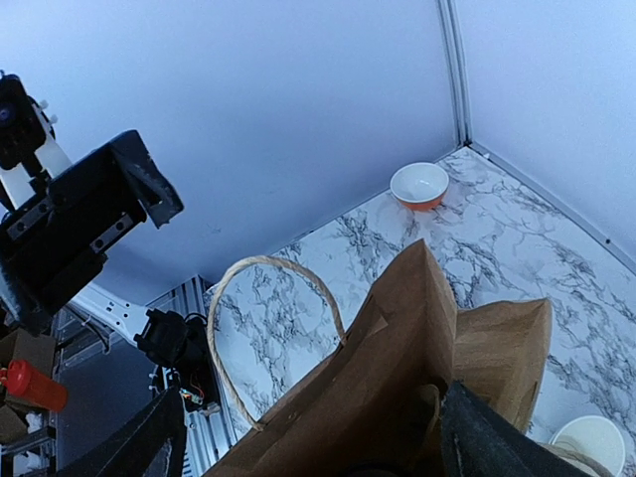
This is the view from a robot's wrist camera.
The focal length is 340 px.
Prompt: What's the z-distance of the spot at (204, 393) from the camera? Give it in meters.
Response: 0.539

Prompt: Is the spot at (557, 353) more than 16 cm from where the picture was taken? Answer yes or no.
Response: Yes.

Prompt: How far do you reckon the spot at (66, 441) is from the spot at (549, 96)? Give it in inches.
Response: 48.3

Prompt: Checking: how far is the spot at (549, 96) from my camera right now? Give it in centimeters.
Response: 47.2

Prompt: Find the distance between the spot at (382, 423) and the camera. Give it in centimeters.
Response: 37.2

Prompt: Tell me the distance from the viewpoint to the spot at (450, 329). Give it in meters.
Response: 0.228

